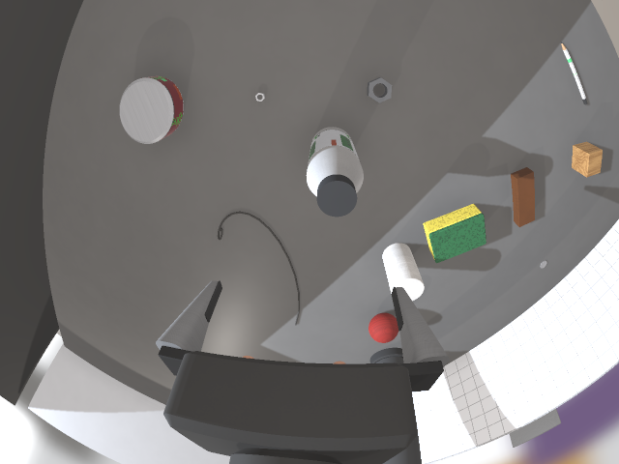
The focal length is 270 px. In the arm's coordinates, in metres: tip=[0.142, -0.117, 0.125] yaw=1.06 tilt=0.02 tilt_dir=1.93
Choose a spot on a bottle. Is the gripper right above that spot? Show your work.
Bottle: at (334, 171)
Spot straight below the gripper: (316, 161)
Offset right in the picture ≈ 0.018 m
Offset up in the picture ≈ 0.034 m, ignoring height (the point only appears below the landing spot because of the viewpoint)
Picture right, in the arm's axes = (cos(yaw), sin(yaw)) = (cos(1.06), sin(1.06)) = (0.489, 0.872)
Picture up, in the arm's axes = (-sin(yaw), cos(yaw)) = (-0.872, 0.489)
Move = offset right × picture right + offset up × picture up = 0.018 × (0.489, 0.872) + 0.034 × (-0.872, 0.489) = (-0.021, 0.032) m
New position = tip + move = (0.142, -0.117) + (-0.021, 0.032) = (0.121, -0.085) m
Distance to move = √((-0.021)² + 0.032²) = 0.038 m
Lined up (within 0.02 m)? 0.038 ≥ 0.02, so no
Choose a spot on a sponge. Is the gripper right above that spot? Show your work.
Sponge: at (456, 233)
Spot straight below the gripper: (316, 161)
Offset right in the picture ≈ 0.194 m
Offset up in the picture ≈ -0.082 m
Picture right, in the arm's axes = (cos(yaw), sin(yaw)) = (cos(1.06), sin(1.06)) = (0.489, 0.872)
Picture up, in the arm's axes = (-sin(yaw), cos(yaw)) = (-0.872, 0.489)
Move = offset right × picture right + offset up × picture up = 0.194 × (0.489, 0.872) + (-0.082) × (-0.872, 0.489) = (0.166, 0.129) m
New position = tip + move = (0.142, -0.117) + (0.166, 0.129) = (0.308, 0.012) m
Distance to move = √(0.166² + 0.129²) = 0.210 m
Lined up (within 0.02 m)? 0.210 ≥ 0.02, so no
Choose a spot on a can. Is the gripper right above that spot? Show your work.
Can: at (151, 109)
Spot straight below the gripper: (316, 161)
Offset right in the picture ≈ -0.192 m
Offset up in the picture ≈ 0.089 m
Picture right, in the arm's axes = (cos(yaw), sin(yaw)) = (cos(1.06), sin(1.06)) = (0.489, 0.872)
Picture up, in the arm's axes = (-sin(yaw), cos(yaw)) = (-0.872, 0.489)
Move = offset right × picture right + offset up × picture up = -0.192 × (0.489, 0.872) + 0.089 × (-0.872, 0.489) = (-0.171, -0.124) m
New position = tip + move = (0.142, -0.117) + (-0.171, -0.124) = (-0.029, -0.241) m
Distance to move = √((-0.171)² + (-0.124)²) = 0.211 m
Lined up (within 0.02 m)? 0.211 ≥ 0.02, so no
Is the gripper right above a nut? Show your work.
Nut: at (385, 95)
Spot straight below the gripper: (316, 161)
Offset right in the picture ≈ 0.079 m
Offset up in the picture ≈ 0.087 m
Picture right, in the arm's axes = (cos(yaw), sin(yaw)) = (cos(1.06), sin(1.06)) = (0.489, 0.872)
Picture up, in the arm's axes = (-sin(yaw), cos(yaw)) = (-0.872, 0.489)
Move = offset right × picture right + offset up × picture up = 0.079 × (0.489, 0.872) + 0.087 × (-0.872, 0.489) = (-0.037, 0.111) m
New position = tip + move = (0.142, -0.117) + (-0.037, 0.111) = (0.105, -0.006) m
Distance to move = √((-0.037)² + 0.111²) = 0.117 m
Lined up (within 0.02 m)? 0.117 ≥ 0.02, so no
